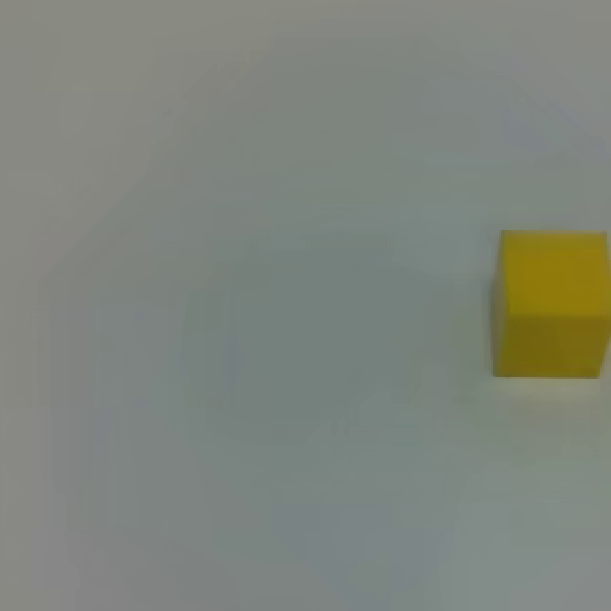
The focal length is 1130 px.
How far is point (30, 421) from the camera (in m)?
0.320
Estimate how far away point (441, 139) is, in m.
0.406
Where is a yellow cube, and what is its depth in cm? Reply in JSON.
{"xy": [554, 290], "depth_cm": 31.3}
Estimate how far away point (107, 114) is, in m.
0.409
